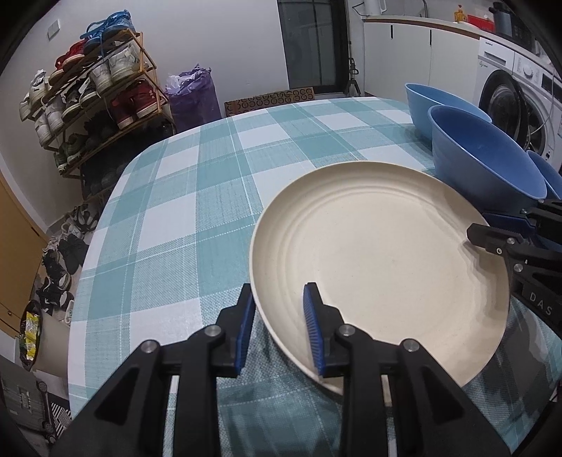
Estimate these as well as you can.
The distance between the lens and the surface at [299, 94] is 100.4 cm.
From the viewpoint, the surface at [198, 70] is farther than the surface at [422, 87] by approximately 46.0 cm.
The z-distance from the camera to the surface at [119, 95] is 56.5 cm.
How much farther the surface at [108, 155] is than the surface at [233, 276] from the camera: 64.3 cm.
From the viewpoint of this photo, the surface at [296, 411] is 10.1 cm away.
A straight line from the surface at [119, 95] to the surface at [299, 94] would be 90.8 cm long.
